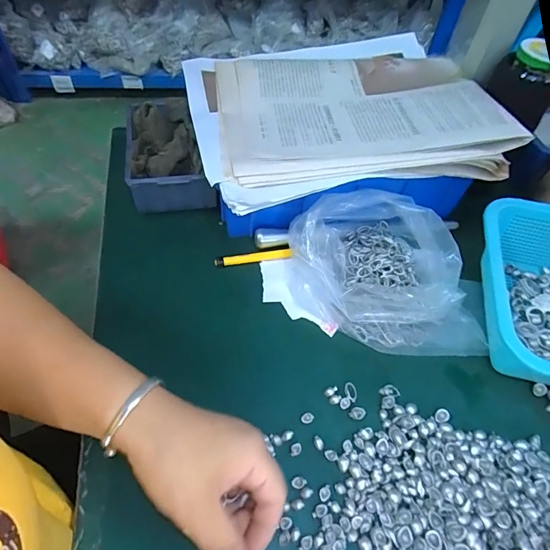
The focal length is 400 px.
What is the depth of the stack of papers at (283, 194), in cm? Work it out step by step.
Opposite edges: (223, 200), (506, 161)
Actual size ~ 29.9 cm
Size in the image = sqrt((506 - 223)**2 + (200 - 161)**2) = 286 px
Distance from the camera = focal length * actual size / size in the image = 400 * 29.9 / 286 = 41.8 cm
